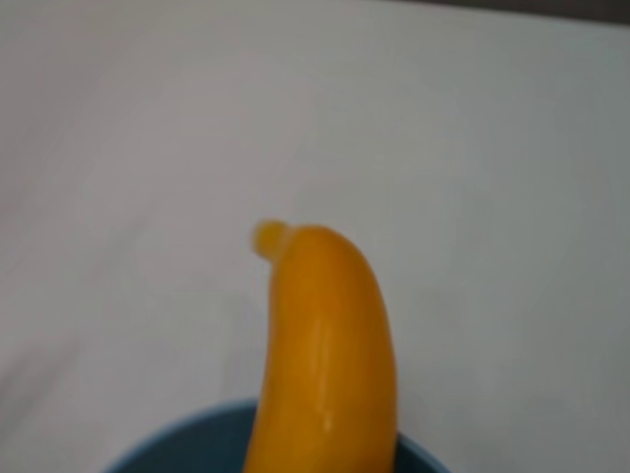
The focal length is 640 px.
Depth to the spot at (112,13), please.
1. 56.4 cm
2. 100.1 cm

1. 56.4 cm

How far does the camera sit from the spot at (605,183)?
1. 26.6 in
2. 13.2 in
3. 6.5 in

2. 13.2 in

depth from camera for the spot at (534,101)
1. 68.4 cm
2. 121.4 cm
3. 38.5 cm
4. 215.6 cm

3. 38.5 cm

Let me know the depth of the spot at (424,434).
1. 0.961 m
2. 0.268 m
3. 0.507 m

2. 0.268 m

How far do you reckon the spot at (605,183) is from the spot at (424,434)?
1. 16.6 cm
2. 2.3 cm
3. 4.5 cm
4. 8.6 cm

1. 16.6 cm

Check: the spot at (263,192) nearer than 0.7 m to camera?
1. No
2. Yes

2. Yes

